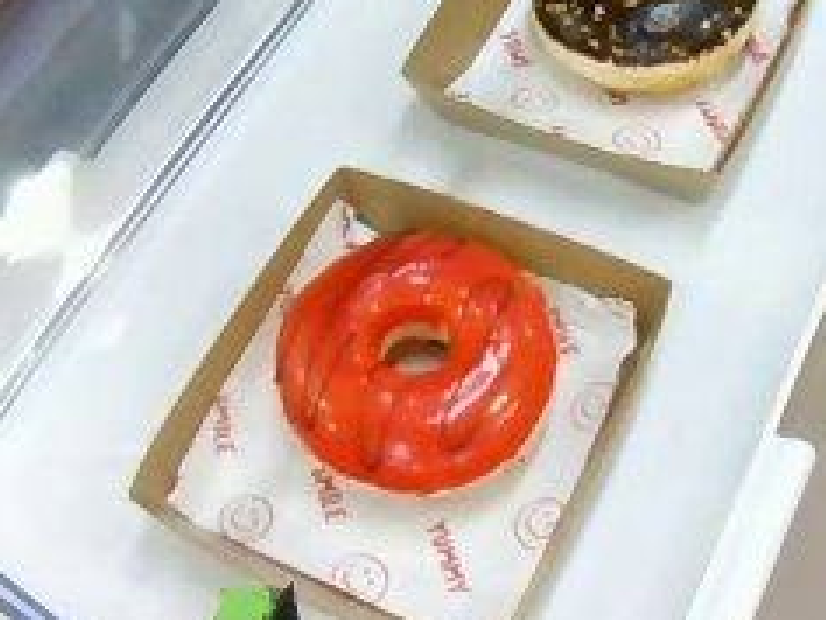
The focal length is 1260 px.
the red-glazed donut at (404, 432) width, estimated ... 0.092 m
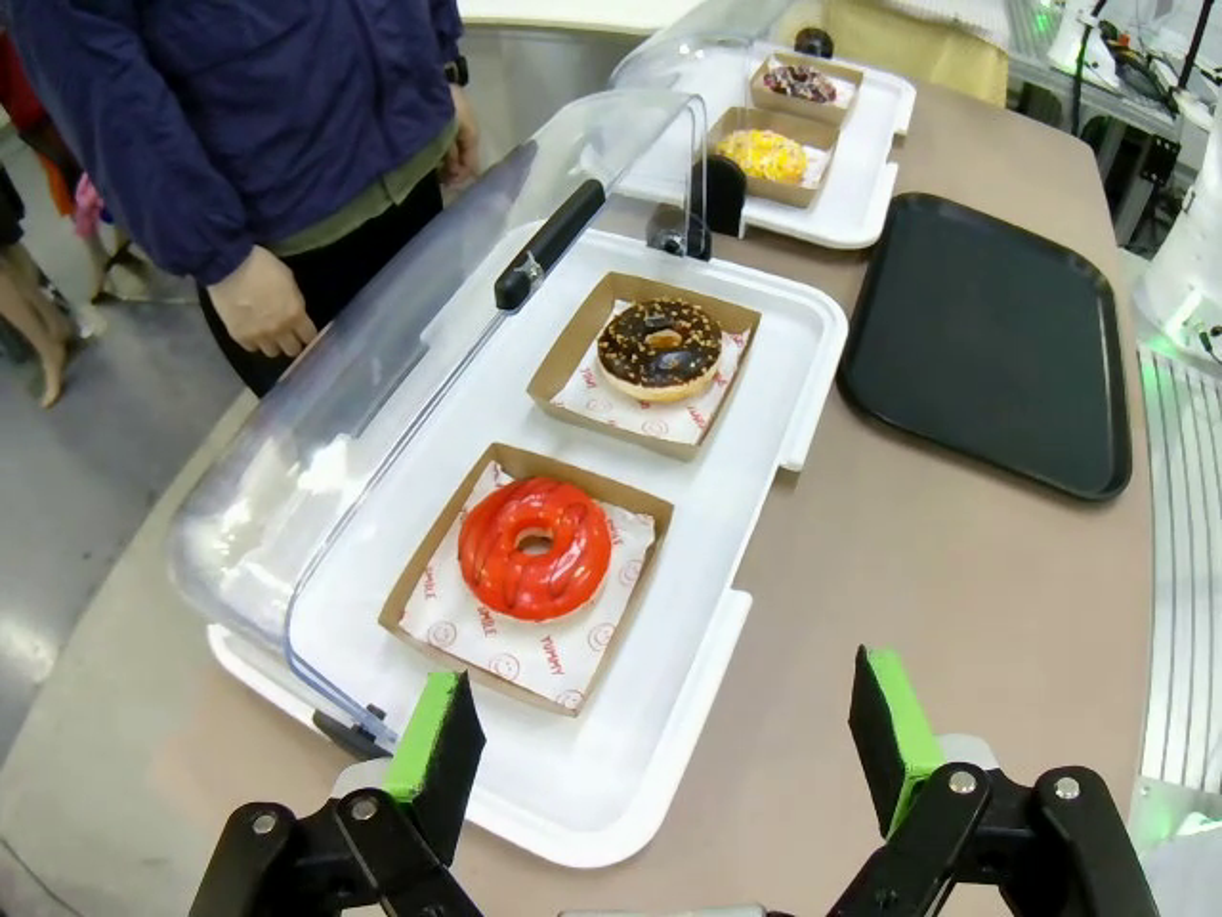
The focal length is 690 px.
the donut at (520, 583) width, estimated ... 0.091 m
